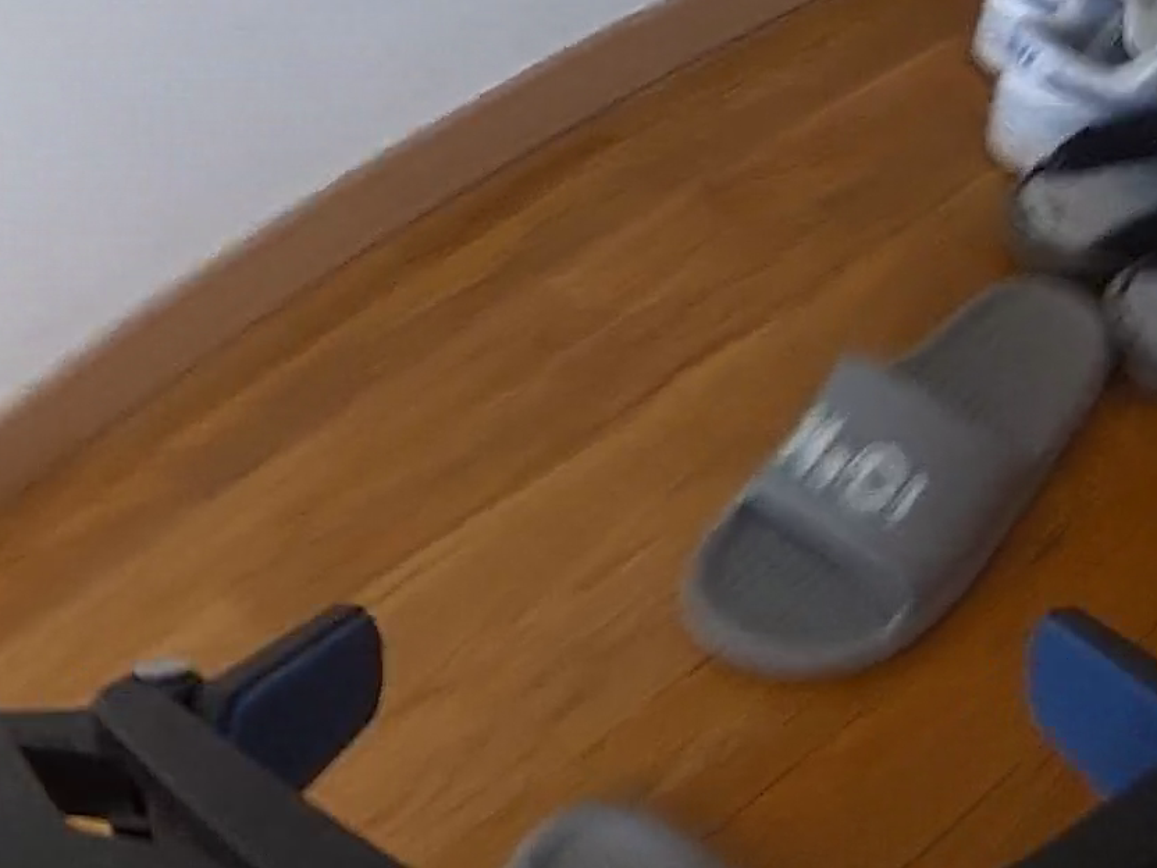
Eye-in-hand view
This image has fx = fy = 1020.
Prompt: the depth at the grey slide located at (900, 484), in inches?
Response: It's about 17.5in away.

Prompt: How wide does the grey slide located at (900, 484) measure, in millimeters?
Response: Best guess: 106mm.

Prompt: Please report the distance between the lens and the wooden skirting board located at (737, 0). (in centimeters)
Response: 74.1cm or so.

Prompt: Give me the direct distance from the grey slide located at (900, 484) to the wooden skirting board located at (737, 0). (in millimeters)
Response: Approximately 452mm.

